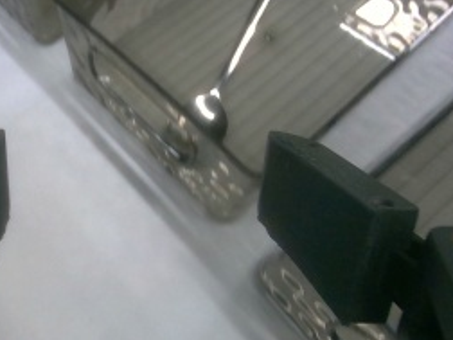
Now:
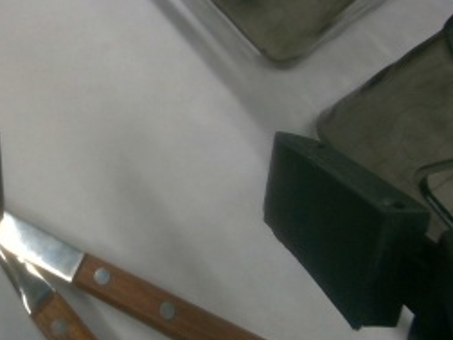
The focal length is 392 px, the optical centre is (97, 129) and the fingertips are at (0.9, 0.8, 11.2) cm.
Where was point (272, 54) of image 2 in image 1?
[217, 214]
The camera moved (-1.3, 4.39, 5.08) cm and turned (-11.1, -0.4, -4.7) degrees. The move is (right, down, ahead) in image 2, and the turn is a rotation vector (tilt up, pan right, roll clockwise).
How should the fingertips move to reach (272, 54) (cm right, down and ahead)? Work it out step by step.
In image 1: (217, 214)
Lens distortion: small
Corrected for the turn = (217, 214) rotated by (11.1, 0.4, 4.7) degrees = (213, 146)
Disparity in y = 146 − 54 = 92 px
Pixels from centre = 146 − 129 = 17 px
Depth = (focal length × move down − pixels from centre × move ahead) / disparity = (392 × 4.39 − 17 × 5.08) / 92 = (1720.88 − 86.36) / 92 = 1634.52 / 92 = 17.8 cm
Right of the camera = (x − centre x) × depth / focal length = (272 − 97) × 17.8 / 392 = 7.9 cm
Down from the camera = (y − centre y) × depth / focal length = (54 − 129) × 17.8 / 392 = -3.4 cm
From the fingertips = (right, down, depth) − fingertips = (7.9, -3.4, 17.8) − (0.9, 0.8, 11.2) = (7.0, -4.2, 6.6) cm
Is that point where the fingertips would close? no
